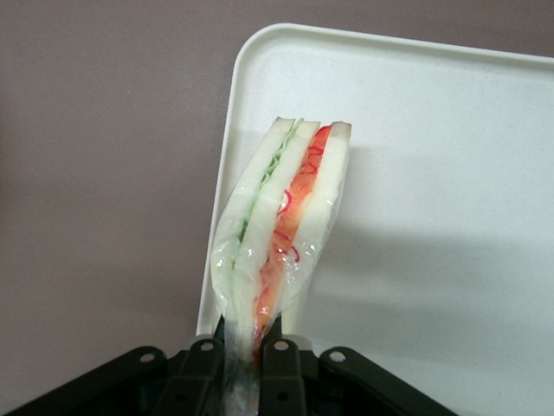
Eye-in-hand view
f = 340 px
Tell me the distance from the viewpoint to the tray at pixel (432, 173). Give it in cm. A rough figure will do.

About 23cm.

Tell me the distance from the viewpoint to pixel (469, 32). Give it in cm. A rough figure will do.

About 22cm.

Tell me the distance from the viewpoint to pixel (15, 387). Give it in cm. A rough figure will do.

About 30cm.

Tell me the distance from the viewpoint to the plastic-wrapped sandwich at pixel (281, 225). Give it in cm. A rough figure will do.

About 14cm.

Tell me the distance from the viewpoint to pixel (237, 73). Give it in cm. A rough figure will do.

About 23cm.

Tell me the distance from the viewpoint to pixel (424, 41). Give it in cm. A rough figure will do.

About 22cm.

